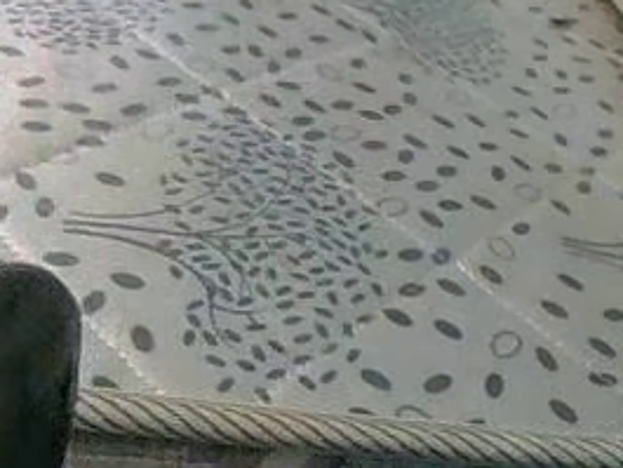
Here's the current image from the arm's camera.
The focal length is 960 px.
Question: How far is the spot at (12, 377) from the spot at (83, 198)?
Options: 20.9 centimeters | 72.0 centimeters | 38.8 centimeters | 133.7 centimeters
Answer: 20.9 centimeters

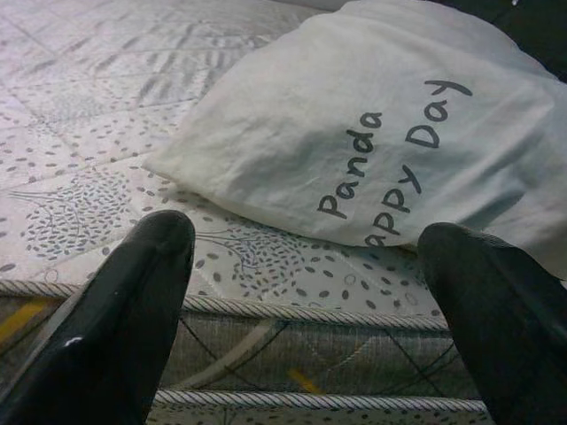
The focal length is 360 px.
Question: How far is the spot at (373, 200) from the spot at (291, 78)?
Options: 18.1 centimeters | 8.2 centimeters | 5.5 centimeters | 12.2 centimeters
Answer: 12.2 centimeters

